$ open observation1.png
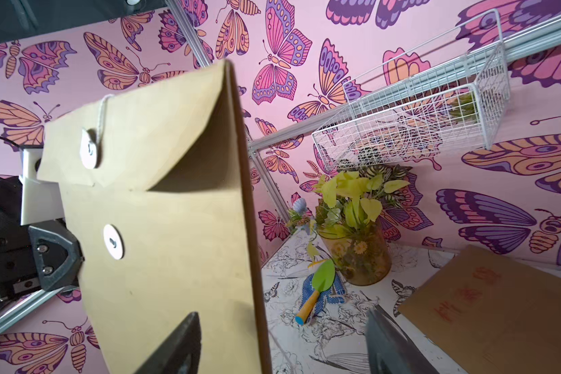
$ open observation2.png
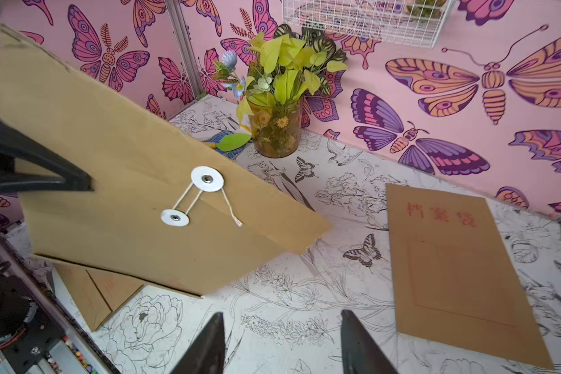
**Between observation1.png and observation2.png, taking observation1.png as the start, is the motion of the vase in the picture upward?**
yes

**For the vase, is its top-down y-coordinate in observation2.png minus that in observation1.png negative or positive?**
negative

